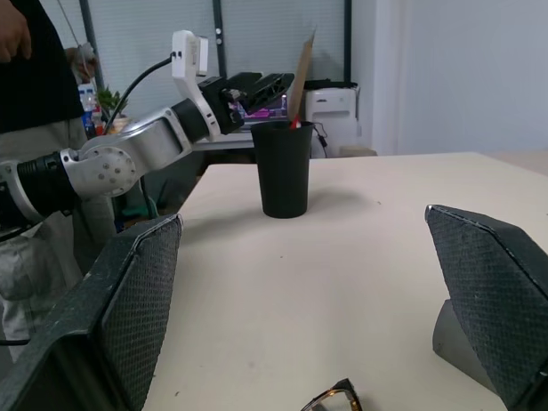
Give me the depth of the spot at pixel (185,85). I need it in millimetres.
About 364mm from the camera.
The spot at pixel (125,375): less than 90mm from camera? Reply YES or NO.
YES.
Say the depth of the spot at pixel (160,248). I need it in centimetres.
8cm or so.
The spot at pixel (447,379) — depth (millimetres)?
Looks like 198mm.
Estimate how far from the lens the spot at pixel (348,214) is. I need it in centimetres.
Roughly 45cm.
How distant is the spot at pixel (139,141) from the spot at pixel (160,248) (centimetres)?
About 31cm apart.
